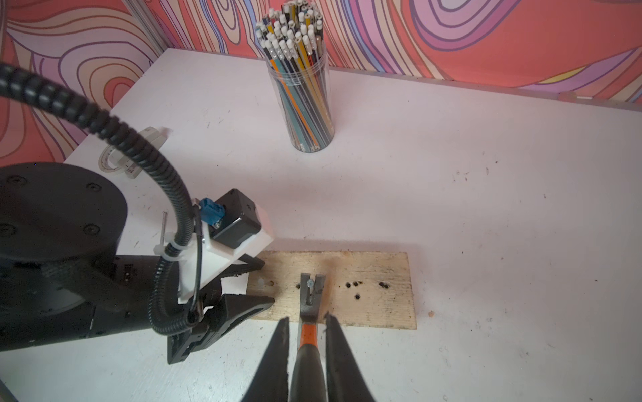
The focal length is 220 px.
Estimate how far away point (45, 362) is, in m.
0.329
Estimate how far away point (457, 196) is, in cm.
33.1
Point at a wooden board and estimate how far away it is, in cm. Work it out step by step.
Pixel: (375, 274)
Edges: (247, 287), (411, 290)
Span in the image = √((411 − 247)² + (290 − 287)²) = 164 px
True span ≈ 19.9 cm
Depth = focal length × true span / span in the image = 220 × 19.9 / 164 = 26.7 cm
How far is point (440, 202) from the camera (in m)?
0.332
